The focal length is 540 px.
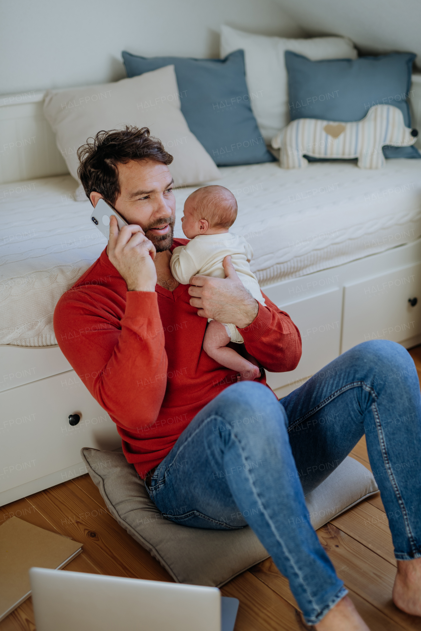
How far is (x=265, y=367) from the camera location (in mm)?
1310

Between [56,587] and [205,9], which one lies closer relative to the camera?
[56,587]

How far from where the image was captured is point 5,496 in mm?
1444

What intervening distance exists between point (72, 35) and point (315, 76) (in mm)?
1030

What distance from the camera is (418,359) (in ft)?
6.91

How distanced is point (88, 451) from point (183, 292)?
20.5 inches

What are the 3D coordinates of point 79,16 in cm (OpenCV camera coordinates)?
(-53, -120, 216)

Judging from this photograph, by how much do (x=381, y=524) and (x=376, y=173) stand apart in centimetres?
137

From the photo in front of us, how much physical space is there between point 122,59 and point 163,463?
1.85 metres

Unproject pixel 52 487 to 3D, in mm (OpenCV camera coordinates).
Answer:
(-449, 491, 1531)

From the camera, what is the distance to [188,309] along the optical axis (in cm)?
126

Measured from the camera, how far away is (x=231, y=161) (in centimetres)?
231

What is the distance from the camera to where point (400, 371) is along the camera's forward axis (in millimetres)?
1033

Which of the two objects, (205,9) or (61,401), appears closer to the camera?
(61,401)

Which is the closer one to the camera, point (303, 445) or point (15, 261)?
point (303, 445)

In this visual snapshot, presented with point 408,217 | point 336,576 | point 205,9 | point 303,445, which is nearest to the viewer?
point 336,576

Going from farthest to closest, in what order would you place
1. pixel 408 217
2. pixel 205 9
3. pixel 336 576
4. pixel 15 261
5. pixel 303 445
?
pixel 205 9, pixel 408 217, pixel 15 261, pixel 303 445, pixel 336 576

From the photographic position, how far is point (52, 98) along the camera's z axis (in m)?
2.08

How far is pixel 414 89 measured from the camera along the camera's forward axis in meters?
2.40

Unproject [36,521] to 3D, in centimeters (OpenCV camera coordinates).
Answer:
(-46, 54, 141)

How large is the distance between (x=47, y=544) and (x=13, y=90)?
5.63 feet

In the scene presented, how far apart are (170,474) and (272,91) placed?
6.37 feet

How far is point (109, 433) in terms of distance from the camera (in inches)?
60.6
